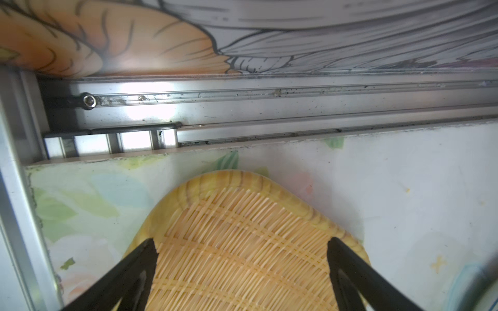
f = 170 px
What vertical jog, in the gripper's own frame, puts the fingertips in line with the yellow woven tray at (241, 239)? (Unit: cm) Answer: down 3 centimetres
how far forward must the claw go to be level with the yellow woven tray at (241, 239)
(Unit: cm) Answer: ~3 centimetres
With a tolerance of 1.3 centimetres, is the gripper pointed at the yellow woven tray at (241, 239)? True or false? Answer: false
